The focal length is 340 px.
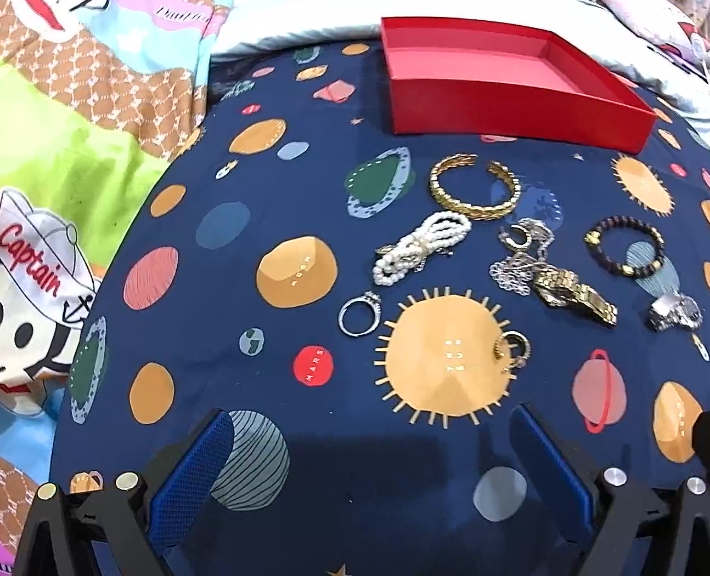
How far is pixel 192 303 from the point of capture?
18.3 centimetres

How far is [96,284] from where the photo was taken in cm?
25.0

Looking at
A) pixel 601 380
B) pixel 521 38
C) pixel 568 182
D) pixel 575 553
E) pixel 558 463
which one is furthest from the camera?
pixel 521 38

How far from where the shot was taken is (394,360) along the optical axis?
153mm

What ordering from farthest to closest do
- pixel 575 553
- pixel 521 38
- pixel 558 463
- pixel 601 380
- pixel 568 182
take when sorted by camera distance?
pixel 521 38 → pixel 568 182 → pixel 601 380 → pixel 575 553 → pixel 558 463

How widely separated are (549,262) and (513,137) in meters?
0.12

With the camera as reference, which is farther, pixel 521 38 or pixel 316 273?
pixel 521 38

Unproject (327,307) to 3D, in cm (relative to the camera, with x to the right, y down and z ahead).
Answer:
(-1.4, 1.0, 17.2)

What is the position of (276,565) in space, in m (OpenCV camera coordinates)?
(-0.036, 0.119, 0.107)

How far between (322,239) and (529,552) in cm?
19.6

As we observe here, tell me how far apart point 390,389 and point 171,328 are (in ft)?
0.42

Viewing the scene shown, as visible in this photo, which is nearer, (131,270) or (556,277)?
(556,277)

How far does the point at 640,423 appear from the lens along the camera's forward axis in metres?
0.12

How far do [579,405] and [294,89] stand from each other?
14.85 inches

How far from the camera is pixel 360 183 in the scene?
0.22 meters

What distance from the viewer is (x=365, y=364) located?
15.4 centimetres

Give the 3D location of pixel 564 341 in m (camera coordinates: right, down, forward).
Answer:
(0.106, 0.026, 0.147)

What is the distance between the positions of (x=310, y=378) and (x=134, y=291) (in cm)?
14.3

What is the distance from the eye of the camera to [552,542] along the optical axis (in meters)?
0.10

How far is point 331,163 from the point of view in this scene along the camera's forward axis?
9.19 inches

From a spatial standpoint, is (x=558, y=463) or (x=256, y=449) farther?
(x=256, y=449)

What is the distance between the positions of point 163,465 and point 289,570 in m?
0.08

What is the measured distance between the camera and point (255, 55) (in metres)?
0.40
